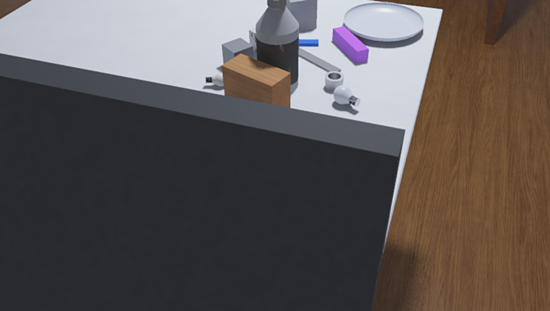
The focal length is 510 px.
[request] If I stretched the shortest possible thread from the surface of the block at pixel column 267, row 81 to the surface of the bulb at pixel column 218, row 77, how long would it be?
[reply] approximately 2.3 cm
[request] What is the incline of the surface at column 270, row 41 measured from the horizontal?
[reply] approximately 90°
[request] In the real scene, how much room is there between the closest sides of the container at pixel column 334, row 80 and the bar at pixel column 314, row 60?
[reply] approximately 2.1 cm
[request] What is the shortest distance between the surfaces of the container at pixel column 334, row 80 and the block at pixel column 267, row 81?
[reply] approximately 8.1 cm
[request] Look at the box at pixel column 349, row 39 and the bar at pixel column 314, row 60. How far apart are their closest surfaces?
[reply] approximately 3.8 cm
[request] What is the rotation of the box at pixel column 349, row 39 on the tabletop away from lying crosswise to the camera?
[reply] approximately 69°
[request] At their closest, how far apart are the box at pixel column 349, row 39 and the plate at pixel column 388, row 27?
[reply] approximately 1.2 cm
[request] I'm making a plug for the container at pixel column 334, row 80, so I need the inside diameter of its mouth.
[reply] approximately 2.2 cm
